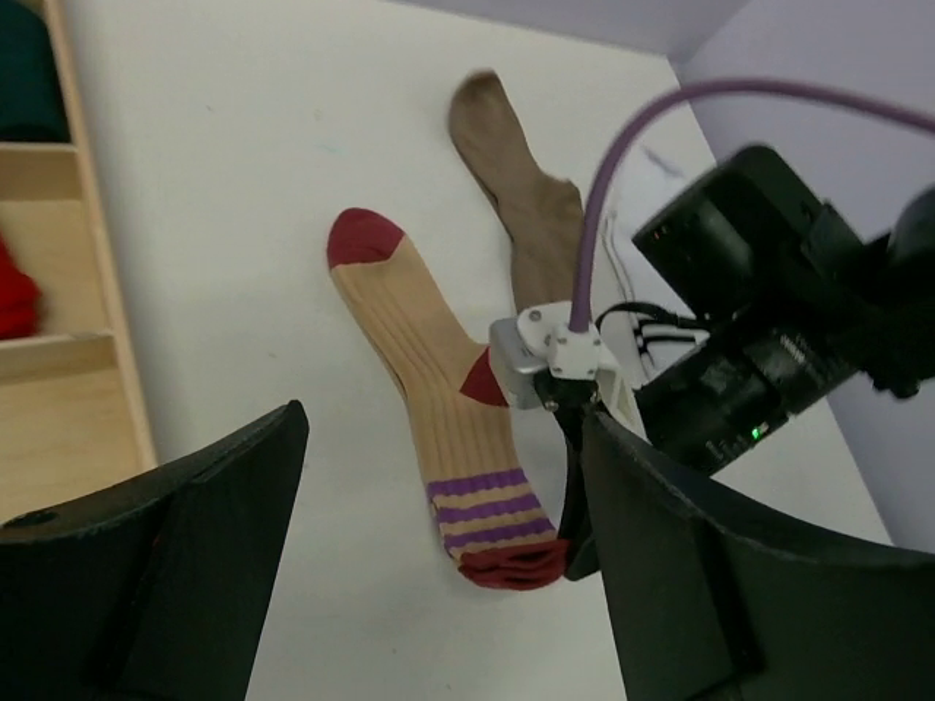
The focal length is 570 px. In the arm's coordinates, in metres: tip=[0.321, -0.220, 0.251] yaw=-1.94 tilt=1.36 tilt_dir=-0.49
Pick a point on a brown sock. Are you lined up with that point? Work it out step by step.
Brown sock: at (536, 205)
Spot straight below the gripper: (266, 536)
Gap right in the image ≈ 0.191 m
Gap up in the image ≈ 0.307 m
Image right, in the arm's axes = (cos(yaw), sin(yaw)) = (cos(-1.94), sin(-1.94)) = (-0.361, -0.933)
Image up, in the arm's axes = (-sin(yaw), cos(yaw)) = (0.933, -0.361)
Move = gap right × image right + gap up × image up = 0.191 × (-0.361, -0.933) + 0.307 × (0.933, -0.361) = (0.217, -0.289) m
New position = tip + move = (0.321, -0.220) + (0.217, -0.289) = (0.538, -0.509) m
Distance to move = √(0.217² + (-0.289)²) = 0.361 m
Lined up (within 0.02 m)? 0.361 ≥ 0.02, so no
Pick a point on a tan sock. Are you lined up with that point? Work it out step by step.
Tan sock: at (494, 526)
Spot straight below the gripper: (266, 536)
Gap right in the image ≈ 0.137 m
Gap up in the image ≈ 0.012 m
Image right, in the arm's axes = (cos(yaw), sin(yaw)) = (cos(-1.94), sin(-1.94)) = (-0.361, -0.933)
Image up, in the arm's axes = (-sin(yaw), cos(yaw)) = (0.933, -0.361)
Move = gap right × image right + gap up × image up = 0.137 × (-0.361, -0.933) + 0.012 × (0.933, -0.361) = (-0.038, -0.132) m
New position = tip + move = (0.321, -0.220) + (-0.038, -0.132) = (0.283, -0.352) m
Distance to move = √((-0.038)² + (-0.132)²) = 0.137 m
Lined up (within 0.02 m)? 0.137 ≥ 0.02, so no
